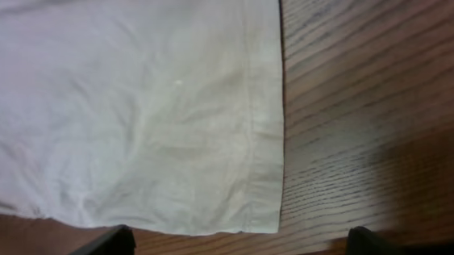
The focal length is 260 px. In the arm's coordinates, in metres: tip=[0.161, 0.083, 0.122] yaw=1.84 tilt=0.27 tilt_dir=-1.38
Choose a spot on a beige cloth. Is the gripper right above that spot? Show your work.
Beige cloth: pixel (133, 109)
Spot straight below the gripper: (284, 126)
Gap right in the picture ≈ -0.144 m
Gap up in the picture ≈ 0.001 m
Picture right, in the arm's axes = (cos(yaw), sin(yaw)) = (cos(1.84), sin(1.84)) = (-0.266, 0.964)
Picture up, in the arm's axes = (-sin(yaw), cos(yaw)) = (-0.964, -0.266)
Move = gap right · picture right + gap up · picture up = -0.144 · (-0.266, 0.964) + 0.001 · (-0.964, -0.266) = (0.037, -0.139) m
Goal = tip + move = (0.161, 0.083) + (0.037, -0.139) = (0.198, -0.056) m
Length of the move = √(0.037² + (-0.139)²) = 0.144 m
Lined up (within 0.02 m)? 0.144 ≥ 0.02, so no
